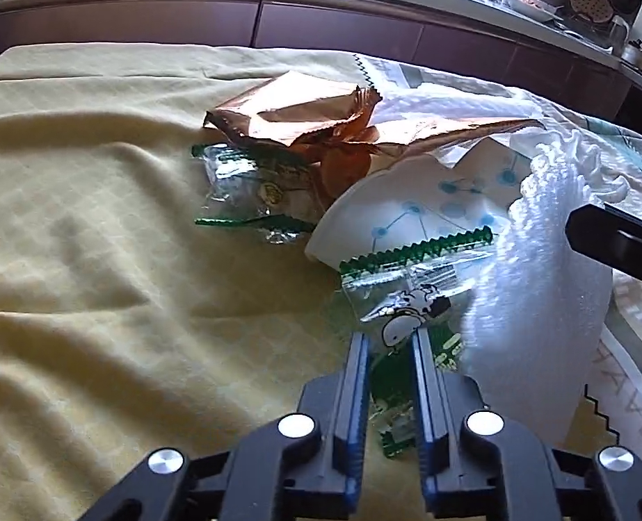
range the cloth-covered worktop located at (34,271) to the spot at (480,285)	17 cm
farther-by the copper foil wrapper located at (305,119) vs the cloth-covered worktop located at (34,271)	6 cm
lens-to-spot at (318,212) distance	18 cm
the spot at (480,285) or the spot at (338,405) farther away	the spot at (480,285)
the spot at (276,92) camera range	22 cm
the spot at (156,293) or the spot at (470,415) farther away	the spot at (156,293)
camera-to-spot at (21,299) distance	13 cm
